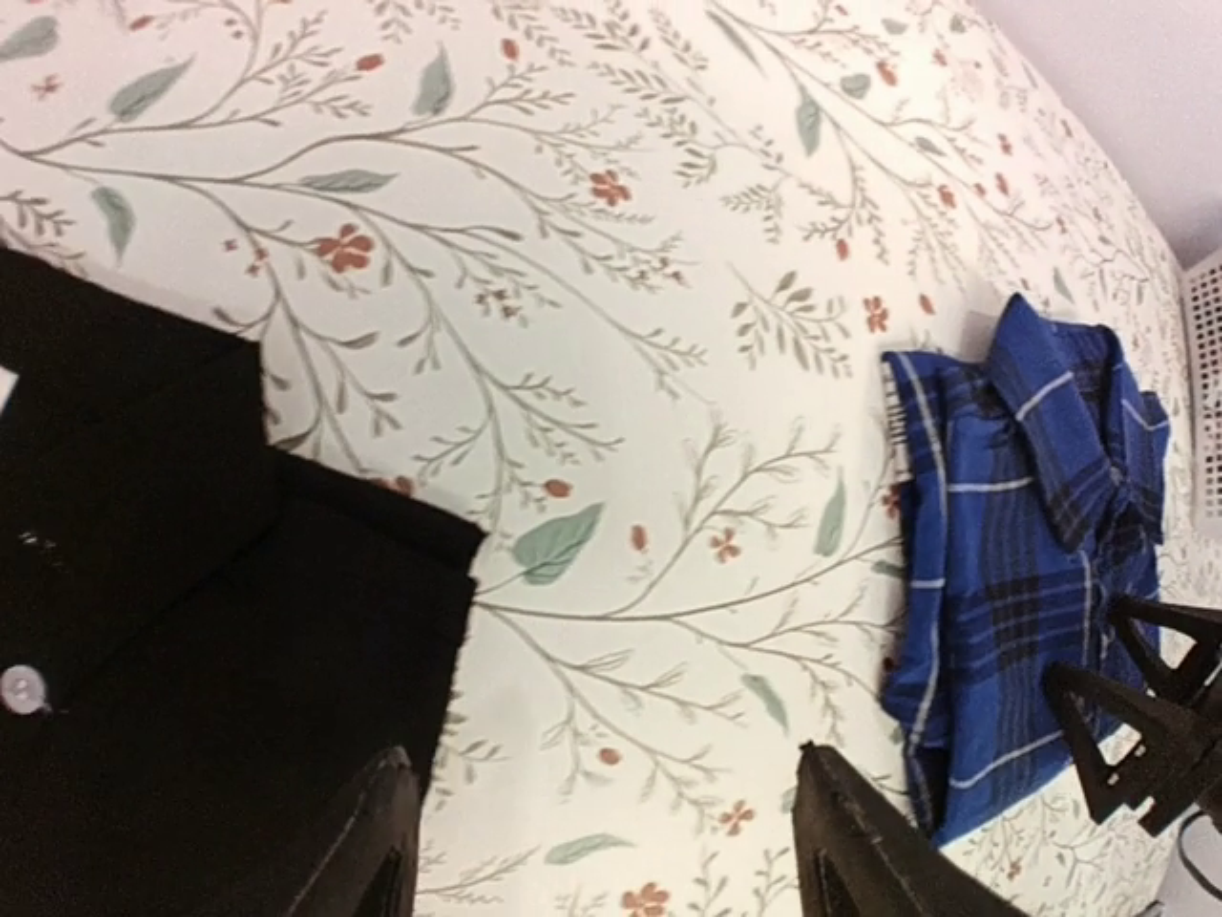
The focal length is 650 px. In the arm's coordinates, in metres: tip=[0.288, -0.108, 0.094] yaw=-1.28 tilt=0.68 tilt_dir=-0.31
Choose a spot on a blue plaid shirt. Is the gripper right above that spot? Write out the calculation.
Blue plaid shirt: pixel (1037, 444)
Going straight down, the gripper lands at: (473, 659)
Error right in the image ≈ 0.236 m
Error up in the image ≈ 0.069 m
Image right, in the arm's axes = (cos(yaw), sin(yaw)) = (cos(-1.28), sin(-1.28)) = (0.287, -0.958)
Image up, in the arm's axes = (-sin(yaw), cos(yaw)) = (0.958, 0.287)
Move = error right × image right + error up × image up = 0.236 × (0.287, -0.958) + 0.069 × (0.958, 0.287) = (0.134, -0.206) m
New position = tip + move = (0.288, -0.108) + (0.134, -0.206) = (0.422, -0.314) m
Length of the move = √(0.134² + (-0.206)²) = 0.246 m
Lined up (within 0.02 m)? 0.246 ≥ 0.02, so no
